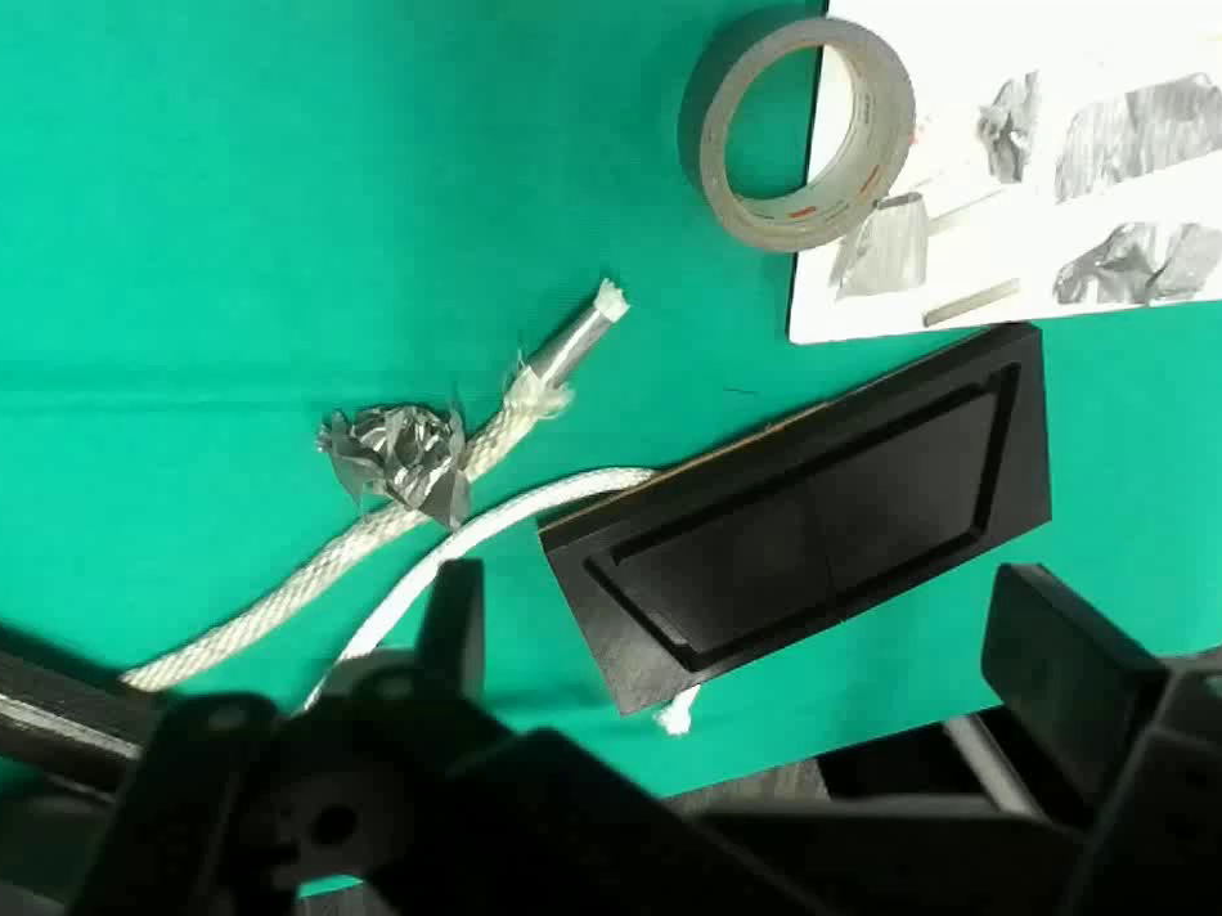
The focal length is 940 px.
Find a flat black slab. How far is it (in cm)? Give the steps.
Location: (803, 528)
Endpoints: (578, 626), (1045, 416)
Span in the image = sqrt((1045 - 578)^2 + (626 - 416)^2) = 512 px
Actual span: about 30.9 cm
Distance from the camera = focal length * actual span / span in the image = 940 * 30.9 / 512 = 56.7 cm
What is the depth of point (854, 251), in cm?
49.2
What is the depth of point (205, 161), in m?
0.422
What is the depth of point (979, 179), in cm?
49.3
